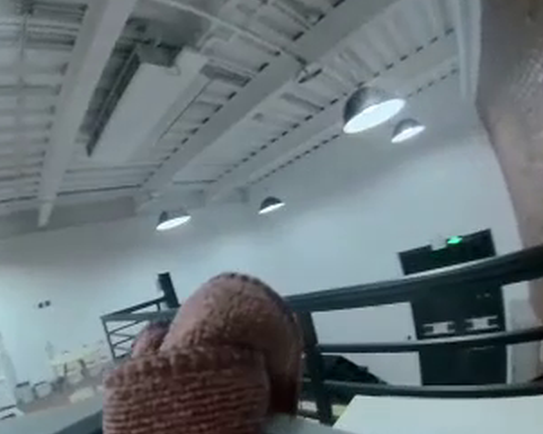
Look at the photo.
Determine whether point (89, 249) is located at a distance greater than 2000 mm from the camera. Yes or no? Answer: yes
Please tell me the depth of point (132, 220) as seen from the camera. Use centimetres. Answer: approx. 461.9 cm
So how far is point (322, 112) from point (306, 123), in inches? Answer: approx. 12.6 in
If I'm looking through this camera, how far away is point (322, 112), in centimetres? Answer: approx. 451.7 cm
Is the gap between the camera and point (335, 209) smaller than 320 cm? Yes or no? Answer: no
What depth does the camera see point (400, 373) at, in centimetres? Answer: approx. 530.3 cm
